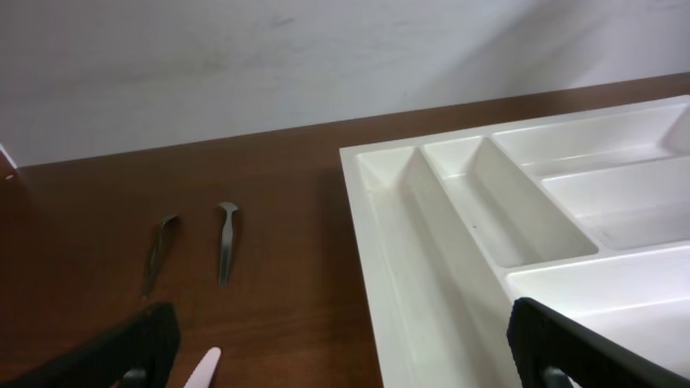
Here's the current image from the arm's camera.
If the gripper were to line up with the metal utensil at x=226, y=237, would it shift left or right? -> left
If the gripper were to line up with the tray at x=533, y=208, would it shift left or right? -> right
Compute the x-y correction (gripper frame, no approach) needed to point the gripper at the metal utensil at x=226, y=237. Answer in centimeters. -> 13.0 centimeters to the left and 13.6 centimeters down
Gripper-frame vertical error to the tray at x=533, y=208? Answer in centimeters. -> 8.7 centimeters down
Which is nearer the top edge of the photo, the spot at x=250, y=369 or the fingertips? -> the fingertips
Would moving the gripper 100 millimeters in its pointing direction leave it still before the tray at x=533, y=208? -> yep
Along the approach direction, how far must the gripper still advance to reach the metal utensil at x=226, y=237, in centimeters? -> 24.9 centimeters
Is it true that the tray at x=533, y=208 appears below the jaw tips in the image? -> nope
